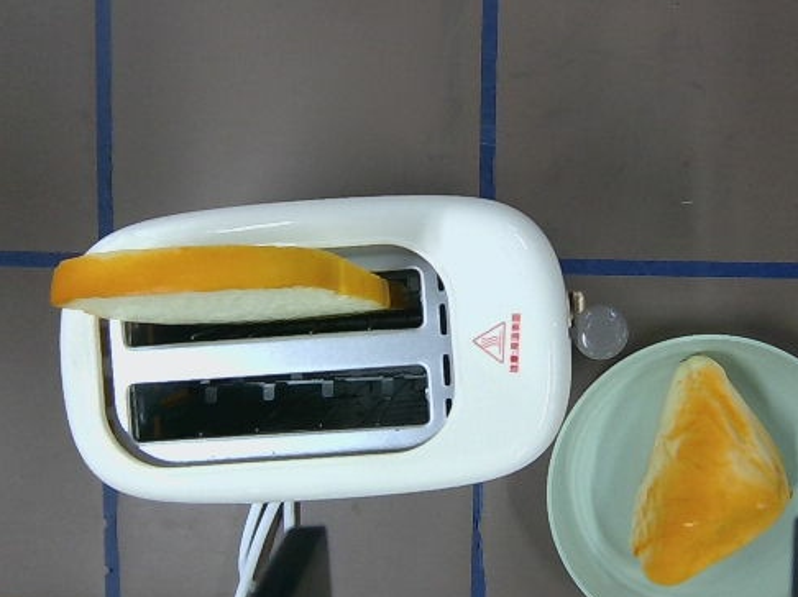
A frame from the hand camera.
Measured sideways from the fingers, the position of the white two-slot toaster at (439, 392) is 39 mm to the left.
Depth-wise, along the approach, the white two-slot toaster lies in front of the fingers by 167 mm.
